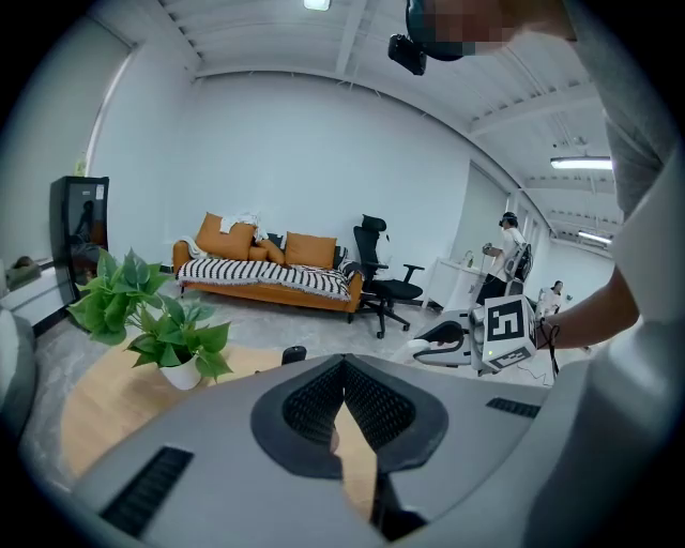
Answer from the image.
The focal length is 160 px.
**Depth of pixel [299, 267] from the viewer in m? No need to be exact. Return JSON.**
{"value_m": 1.5}

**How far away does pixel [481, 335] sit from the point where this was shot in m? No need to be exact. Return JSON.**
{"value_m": 0.2}

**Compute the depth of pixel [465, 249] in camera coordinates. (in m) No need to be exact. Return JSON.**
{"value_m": 2.2}

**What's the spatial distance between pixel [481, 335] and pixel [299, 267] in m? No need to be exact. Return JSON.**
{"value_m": 1.5}

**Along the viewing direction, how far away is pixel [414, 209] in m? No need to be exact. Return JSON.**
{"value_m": 1.9}

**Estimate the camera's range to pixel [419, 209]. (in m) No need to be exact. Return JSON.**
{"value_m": 1.9}

